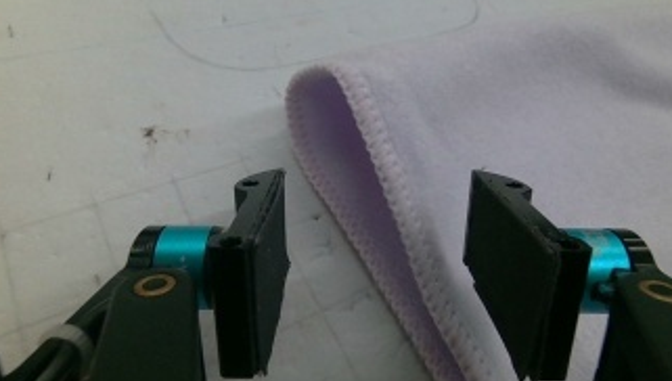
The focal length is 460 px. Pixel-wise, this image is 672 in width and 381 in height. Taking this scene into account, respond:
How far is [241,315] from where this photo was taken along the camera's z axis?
6.9cm

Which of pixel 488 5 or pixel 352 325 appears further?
pixel 488 5

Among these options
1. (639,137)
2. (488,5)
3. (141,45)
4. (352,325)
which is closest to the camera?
(352,325)

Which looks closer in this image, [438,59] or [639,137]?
[438,59]

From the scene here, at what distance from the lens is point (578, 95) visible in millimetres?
185

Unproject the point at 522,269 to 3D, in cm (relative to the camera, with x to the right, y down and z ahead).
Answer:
(3.2, 1.3, 7.7)

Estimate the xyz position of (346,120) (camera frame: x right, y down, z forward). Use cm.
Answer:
(0.3, -1.7, 11.1)

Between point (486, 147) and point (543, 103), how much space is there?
4.2 cm

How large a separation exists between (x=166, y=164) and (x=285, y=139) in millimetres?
35

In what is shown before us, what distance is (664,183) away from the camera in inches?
6.74

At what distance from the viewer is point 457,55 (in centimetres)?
16.2

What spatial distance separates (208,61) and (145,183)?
51 millimetres

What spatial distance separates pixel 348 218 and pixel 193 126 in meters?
0.053

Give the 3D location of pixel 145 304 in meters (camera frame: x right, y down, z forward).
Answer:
(-0.026, 0.016, 0.063)

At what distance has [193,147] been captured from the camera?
128mm

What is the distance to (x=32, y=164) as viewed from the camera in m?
0.113

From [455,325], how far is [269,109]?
0.283 feet

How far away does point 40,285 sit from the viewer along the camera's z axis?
0.098 metres

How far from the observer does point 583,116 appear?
0.180 metres

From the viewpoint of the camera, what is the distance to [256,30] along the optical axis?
0.534ft

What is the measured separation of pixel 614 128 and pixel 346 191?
131mm

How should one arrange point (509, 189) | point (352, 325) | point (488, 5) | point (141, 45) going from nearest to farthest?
point (509, 189) → point (352, 325) → point (141, 45) → point (488, 5)

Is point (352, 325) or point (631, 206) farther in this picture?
point (631, 206)
